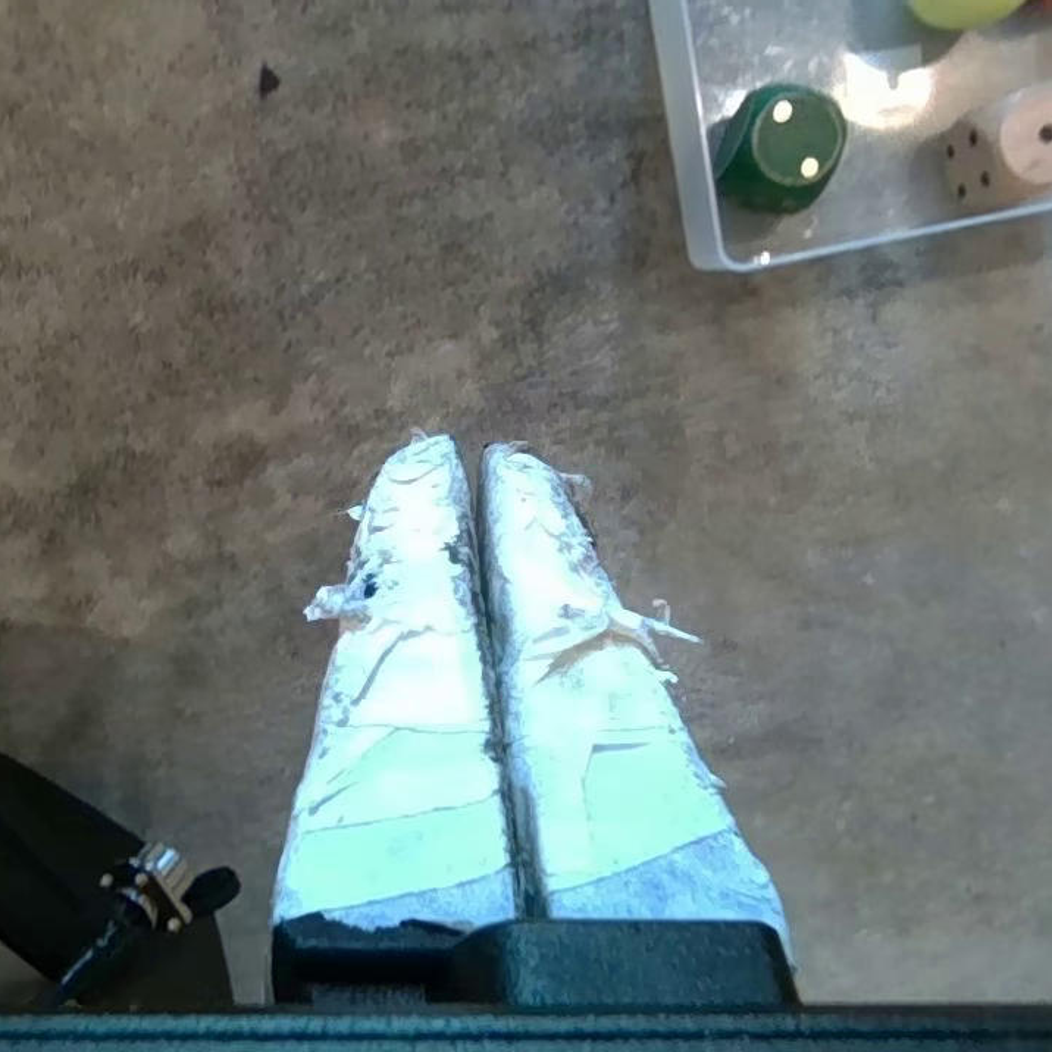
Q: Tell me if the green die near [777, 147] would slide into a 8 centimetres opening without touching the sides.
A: yes
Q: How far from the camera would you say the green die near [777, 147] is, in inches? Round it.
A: Depth: 18 inches.
